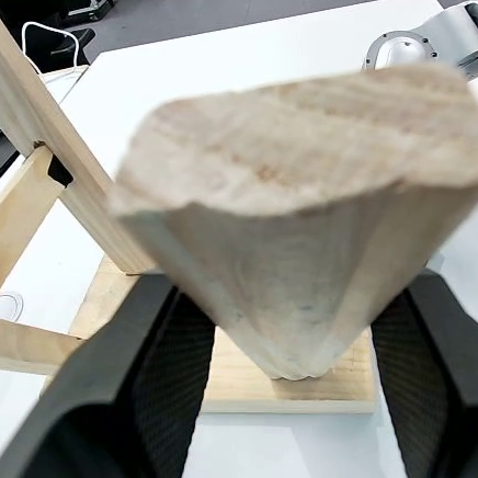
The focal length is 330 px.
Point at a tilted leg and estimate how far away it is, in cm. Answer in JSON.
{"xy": [309, 204], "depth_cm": 4.1}
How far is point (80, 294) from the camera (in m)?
0.293
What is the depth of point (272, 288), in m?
0.061
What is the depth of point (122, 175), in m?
0.046
